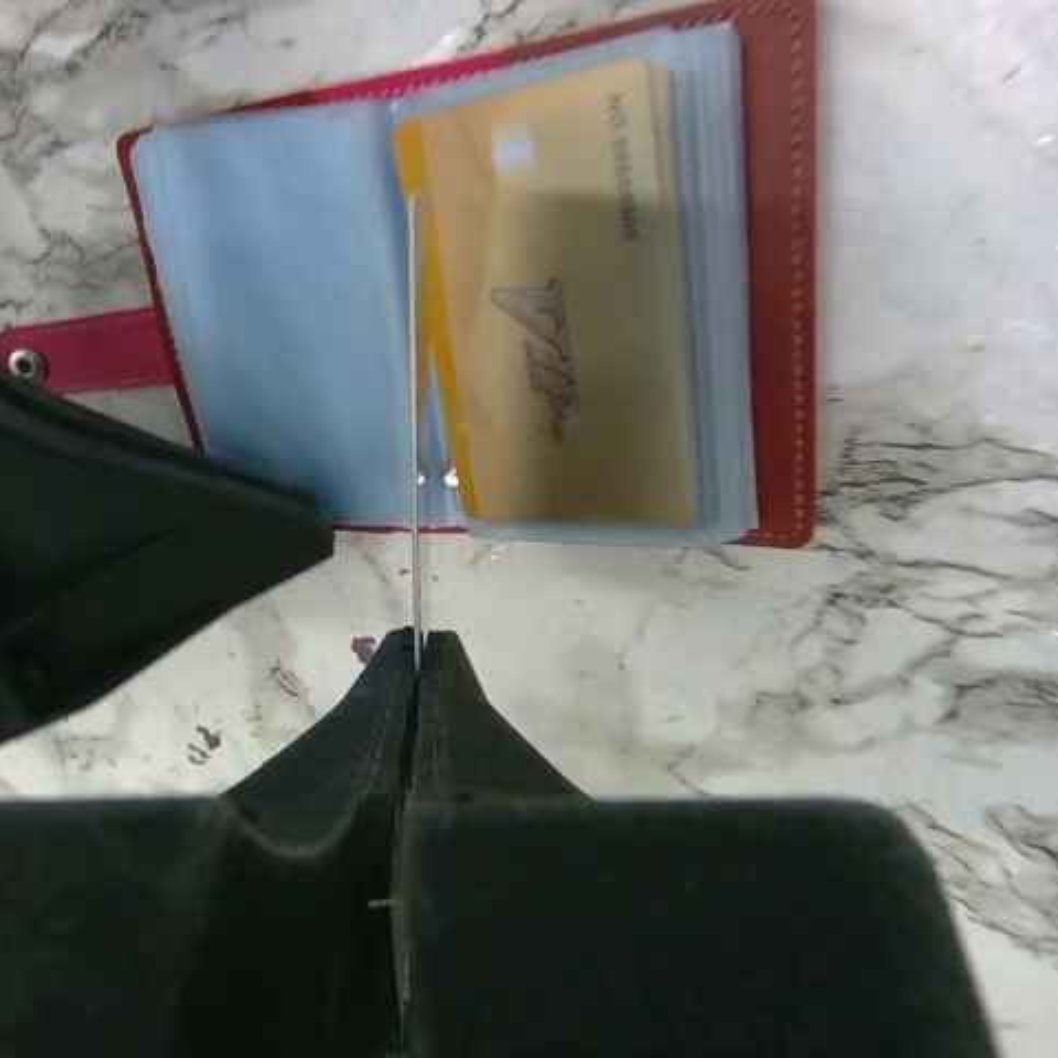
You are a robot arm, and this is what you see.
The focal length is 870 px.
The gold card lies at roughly 16.6 centimeters from the camera.
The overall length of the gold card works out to 8.4 centimeters.
